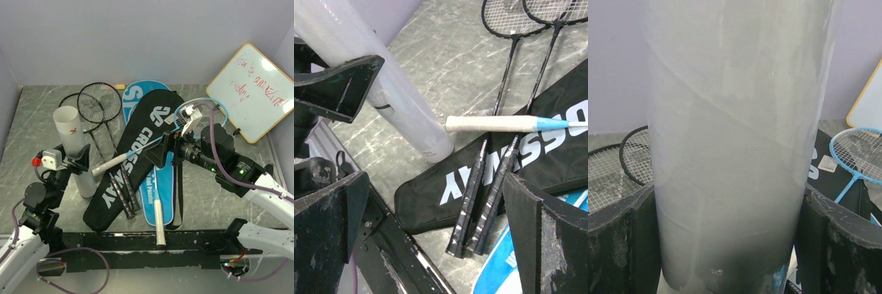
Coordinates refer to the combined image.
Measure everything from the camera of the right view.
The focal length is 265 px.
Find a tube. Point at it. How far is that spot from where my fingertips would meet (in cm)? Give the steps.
Where the fingertips would meet: at (732, 179), depth ≈ 14.9 cm
Tube: at (735, 141), depth ≈ 7.3 cm
Forward = object depth - fingertip depth = 7.3 - 14.9 = -7.6 cm
Right of the fingertips ≈ 0.4 cm
Down from the fingertips ≈ -2.0 cm
Total distance = sqrt(forward^2 + right^2 + down^2) = sqrt((-7.6)^2 + 0.4^2 + (-2.0)^2) = 7.9 cm
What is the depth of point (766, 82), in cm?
6.7
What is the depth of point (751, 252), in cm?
9.2
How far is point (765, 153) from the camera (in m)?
0.076
